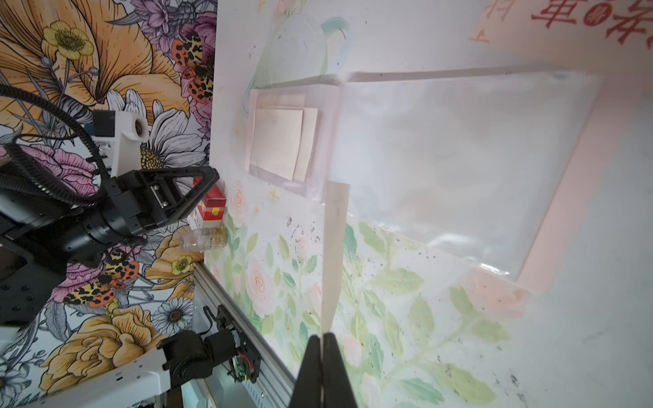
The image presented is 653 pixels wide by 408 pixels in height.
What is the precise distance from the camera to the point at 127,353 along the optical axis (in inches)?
26.05

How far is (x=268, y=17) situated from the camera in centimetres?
40.2

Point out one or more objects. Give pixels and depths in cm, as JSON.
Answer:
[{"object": "red-and-white box", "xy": [212, 208], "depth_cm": 54.6}]

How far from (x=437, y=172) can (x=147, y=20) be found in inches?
27.17

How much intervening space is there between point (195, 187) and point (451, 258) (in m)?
0.311

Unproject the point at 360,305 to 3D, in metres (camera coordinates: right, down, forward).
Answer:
(0.052, 0.112, 0.296)

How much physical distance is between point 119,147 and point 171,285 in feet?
1.777

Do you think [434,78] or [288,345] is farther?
[288,345]

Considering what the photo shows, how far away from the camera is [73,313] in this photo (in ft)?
1.820

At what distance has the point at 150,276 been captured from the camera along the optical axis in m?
0.650

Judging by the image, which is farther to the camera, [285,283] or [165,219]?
[285,283]

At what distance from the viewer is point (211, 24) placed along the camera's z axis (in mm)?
594

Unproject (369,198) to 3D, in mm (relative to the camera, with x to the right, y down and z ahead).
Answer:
(57, -15, 267)

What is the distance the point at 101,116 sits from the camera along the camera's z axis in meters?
0.277

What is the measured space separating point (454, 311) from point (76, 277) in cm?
78.1

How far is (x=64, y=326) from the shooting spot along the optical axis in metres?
0.550

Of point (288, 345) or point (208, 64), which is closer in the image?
point (288, 345)

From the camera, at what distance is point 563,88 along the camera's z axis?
16.0 centimetres
